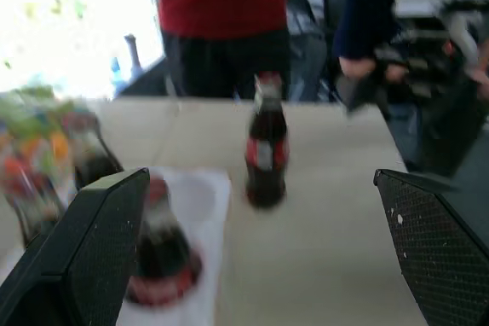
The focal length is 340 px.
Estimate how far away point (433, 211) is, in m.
0.074
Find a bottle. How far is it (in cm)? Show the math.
Position in the image: (267, 156)
Edges: (248, 140), (287, 140)
Size in pixels = 287 - 248 = 39 px
True size ≈ 4.8 cm
Distance from the camera = focal length * true size / size in pixels = 340 * 4.8 / 39 = 41.8 cm
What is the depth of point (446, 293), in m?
0.070
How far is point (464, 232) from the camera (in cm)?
6.5
